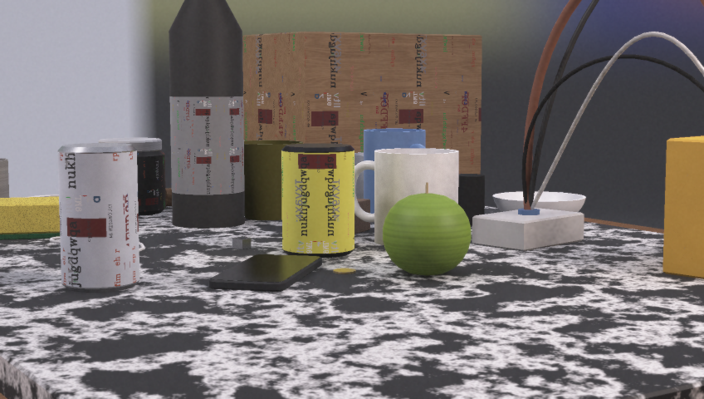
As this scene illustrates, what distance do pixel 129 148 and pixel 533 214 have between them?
463 mm

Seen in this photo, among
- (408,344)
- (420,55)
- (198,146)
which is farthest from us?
(420,55)

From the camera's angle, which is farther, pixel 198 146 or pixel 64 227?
pixel 198 146

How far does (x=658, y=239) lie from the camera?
124.0 centimetres

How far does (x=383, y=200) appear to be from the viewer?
1197 millimetres

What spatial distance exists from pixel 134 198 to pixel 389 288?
9.08 inches

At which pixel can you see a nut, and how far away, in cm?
(241,243), 117.5 cm

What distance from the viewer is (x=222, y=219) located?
133.9 centimetres

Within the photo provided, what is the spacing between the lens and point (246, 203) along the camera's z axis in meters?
1.413

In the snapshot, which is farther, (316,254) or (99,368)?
(316,254)

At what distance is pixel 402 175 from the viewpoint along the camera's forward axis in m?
1.179

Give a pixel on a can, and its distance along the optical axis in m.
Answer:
(99, 217), 0.936 m

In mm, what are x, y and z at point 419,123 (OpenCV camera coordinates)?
(221, -248, 3675)

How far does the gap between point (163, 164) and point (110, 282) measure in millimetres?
541

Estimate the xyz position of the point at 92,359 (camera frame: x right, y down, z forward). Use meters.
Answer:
(-0.167, 0.103, 0.725)

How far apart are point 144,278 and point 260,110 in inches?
106.25

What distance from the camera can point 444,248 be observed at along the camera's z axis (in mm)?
990

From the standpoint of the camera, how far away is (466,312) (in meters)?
0.868

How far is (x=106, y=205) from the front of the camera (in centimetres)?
93.7
